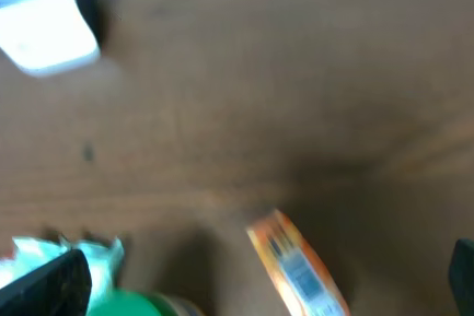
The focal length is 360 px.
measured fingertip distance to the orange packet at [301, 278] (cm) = 11.9
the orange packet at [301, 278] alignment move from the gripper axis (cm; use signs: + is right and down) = [2.2, 8.3]
